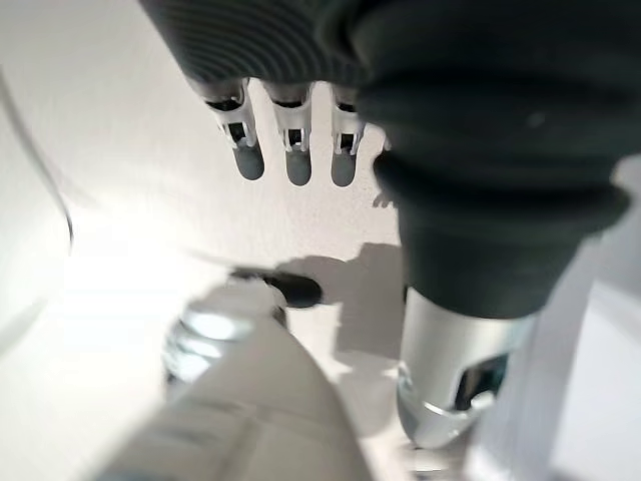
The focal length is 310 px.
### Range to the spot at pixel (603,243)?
About 0.477 m

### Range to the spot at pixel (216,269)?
About 0.578 m

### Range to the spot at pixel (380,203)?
About 0.665 m

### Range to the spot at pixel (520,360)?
About 0.543 m

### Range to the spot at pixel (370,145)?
About 0.656 m

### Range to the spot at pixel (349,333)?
About 0.681 m

